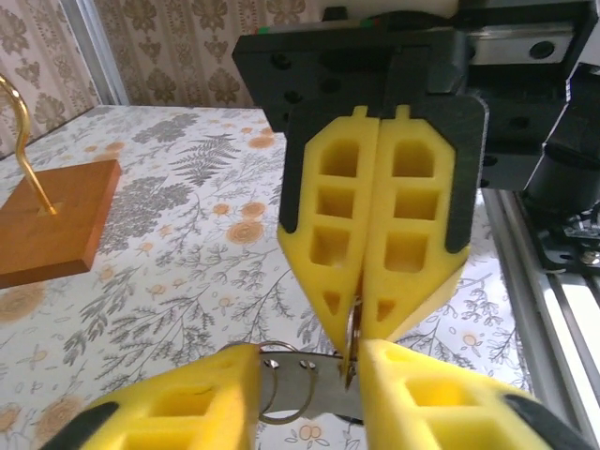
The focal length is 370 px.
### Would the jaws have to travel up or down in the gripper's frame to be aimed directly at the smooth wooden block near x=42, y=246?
down

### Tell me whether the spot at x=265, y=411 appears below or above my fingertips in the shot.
Below

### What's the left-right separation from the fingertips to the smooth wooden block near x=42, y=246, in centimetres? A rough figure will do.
27 left

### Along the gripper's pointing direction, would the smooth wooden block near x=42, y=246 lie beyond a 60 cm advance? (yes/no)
No

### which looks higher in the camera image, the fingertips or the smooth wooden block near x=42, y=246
The smooth wooden block near x=42, y=246

